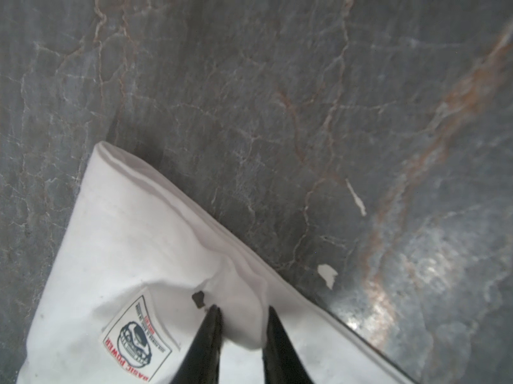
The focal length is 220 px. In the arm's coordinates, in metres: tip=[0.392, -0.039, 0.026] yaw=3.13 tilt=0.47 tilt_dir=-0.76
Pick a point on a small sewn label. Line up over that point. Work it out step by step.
Small sewn label: pixel (137, 340)
Going straight down, the gripper lands at: (251, 293)
Error right in the picture ≈ -0.063 m
Error up in the picture ≈ -0.031 m
Picture right, in the arm's axes = (cos(yaw), sin(yaw)) = (cos(3.13), sin(3.13)) = (-1.000, 0.012)
Picture up, in the arm's axes = (-sin(yaw), cos(yaw)) = (-0.012, -1.000)
Move = error right × picture right + error up × picture up = -0.063 × (-1.000, 0.012) + (-0.031) × (-0.012, -1.000) = (0.063, 0.030) m
Target = tip + move = (0.392, -0.039) + (0.063, 0.030) = (0.455, -0.009) m
Length of the move = √(0.063² + 0.030²) = 0.070 m
Lined up already (within 0.02 m)? 0.070 ≥ 0.02, so no
